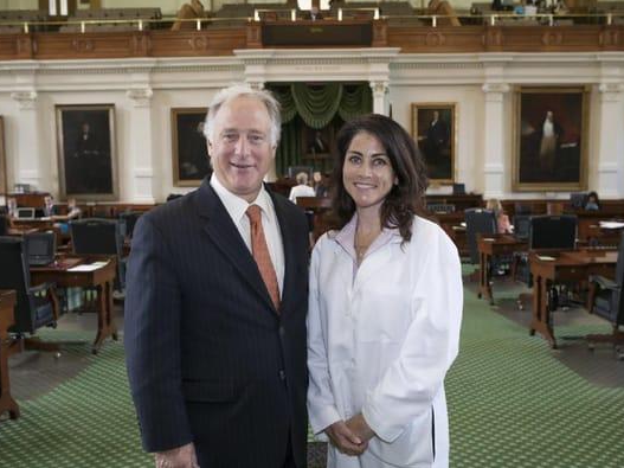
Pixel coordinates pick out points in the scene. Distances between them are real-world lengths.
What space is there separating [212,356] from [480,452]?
9.37 feet

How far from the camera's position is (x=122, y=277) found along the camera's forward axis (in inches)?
328

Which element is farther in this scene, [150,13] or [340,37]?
[150,13]

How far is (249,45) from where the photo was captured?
50.9ft

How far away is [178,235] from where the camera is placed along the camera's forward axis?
2082mm

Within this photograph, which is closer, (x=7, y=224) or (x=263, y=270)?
(x=263, y=270)

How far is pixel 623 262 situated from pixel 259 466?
465cm

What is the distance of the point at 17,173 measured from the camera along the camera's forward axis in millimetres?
16580

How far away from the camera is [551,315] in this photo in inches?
284

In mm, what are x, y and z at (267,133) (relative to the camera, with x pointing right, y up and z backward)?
(-141, 315, -2189)

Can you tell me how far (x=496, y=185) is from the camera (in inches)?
645

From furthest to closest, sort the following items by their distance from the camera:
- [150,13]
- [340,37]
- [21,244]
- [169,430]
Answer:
[150,13]
[340,37]
[21,244]
[169,430]

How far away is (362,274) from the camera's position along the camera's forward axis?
2.28 m

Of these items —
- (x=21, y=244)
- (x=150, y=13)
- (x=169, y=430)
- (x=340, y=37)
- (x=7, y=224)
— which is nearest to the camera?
(x=169, y=430)

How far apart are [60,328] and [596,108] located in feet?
43.7

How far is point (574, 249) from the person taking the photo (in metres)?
7.79

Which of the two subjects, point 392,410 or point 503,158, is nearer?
point 392,410

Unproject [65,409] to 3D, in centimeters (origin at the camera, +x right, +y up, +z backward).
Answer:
(-189, -134, -536)

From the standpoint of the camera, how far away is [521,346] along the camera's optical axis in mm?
7048

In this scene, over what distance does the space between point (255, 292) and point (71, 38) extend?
51.4ft

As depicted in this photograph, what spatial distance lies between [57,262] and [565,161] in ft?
42.0

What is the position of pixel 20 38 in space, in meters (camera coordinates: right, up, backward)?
(-6.67, 4.47, -16.00)

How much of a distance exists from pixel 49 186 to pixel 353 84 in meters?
7.72
